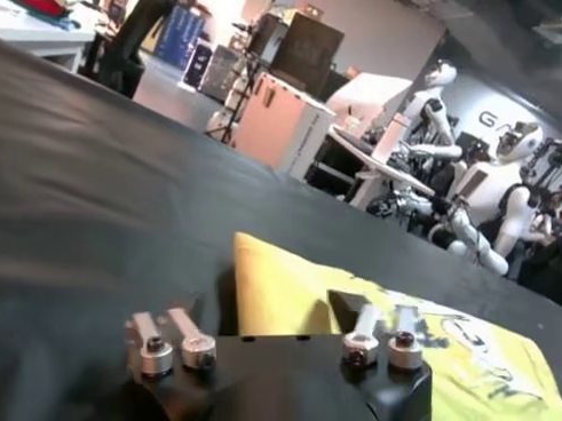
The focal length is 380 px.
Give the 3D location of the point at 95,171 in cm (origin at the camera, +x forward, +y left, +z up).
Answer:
(30.3, 15.6, 3.3)

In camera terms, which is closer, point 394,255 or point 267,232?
point 267,232

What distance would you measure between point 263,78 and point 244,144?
315 millimetres

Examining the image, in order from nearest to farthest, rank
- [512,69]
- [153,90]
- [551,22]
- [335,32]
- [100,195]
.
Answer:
[100,195] → [335,32] → [153,90] → [551,22] → [512,69]

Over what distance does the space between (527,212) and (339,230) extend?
173.9 centimetres

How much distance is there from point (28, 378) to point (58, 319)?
0.032 meters

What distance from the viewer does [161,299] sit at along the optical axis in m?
0.214

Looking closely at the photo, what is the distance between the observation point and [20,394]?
0.425 ft

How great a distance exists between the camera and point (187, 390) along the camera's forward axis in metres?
0.132

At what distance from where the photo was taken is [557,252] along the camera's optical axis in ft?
9.478

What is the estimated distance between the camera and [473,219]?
2027 millimetres

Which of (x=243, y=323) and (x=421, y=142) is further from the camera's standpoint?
(x=421, y=142)

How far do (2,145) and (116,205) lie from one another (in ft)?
0.312

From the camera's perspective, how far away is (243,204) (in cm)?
40.7

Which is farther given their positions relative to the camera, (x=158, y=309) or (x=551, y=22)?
(x=551, y=22)

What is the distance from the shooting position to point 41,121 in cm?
33.0

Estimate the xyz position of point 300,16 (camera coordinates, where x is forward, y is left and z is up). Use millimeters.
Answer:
(2152, -107, 1106)

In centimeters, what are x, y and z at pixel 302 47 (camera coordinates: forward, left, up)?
(214.4, -11.9, 92.5)

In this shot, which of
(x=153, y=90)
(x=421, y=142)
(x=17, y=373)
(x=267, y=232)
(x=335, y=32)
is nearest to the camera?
(x=17, y=373)

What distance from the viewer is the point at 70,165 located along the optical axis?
0.953ft

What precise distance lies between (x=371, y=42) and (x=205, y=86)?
10.358 ft

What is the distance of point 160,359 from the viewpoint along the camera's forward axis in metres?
0.142

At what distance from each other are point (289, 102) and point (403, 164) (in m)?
1.811
